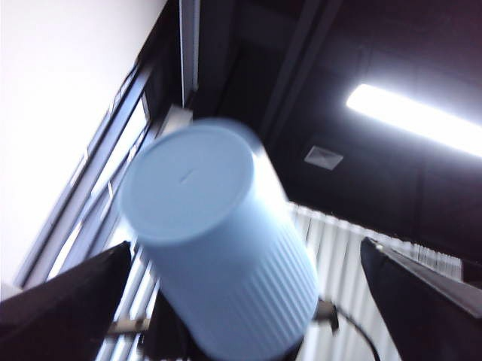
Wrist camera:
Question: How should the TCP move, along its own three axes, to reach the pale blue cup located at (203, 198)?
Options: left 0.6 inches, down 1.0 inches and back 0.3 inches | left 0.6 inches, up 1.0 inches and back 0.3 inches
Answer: left 0.6 inches, up 1.0 inches and back 0.3 inches

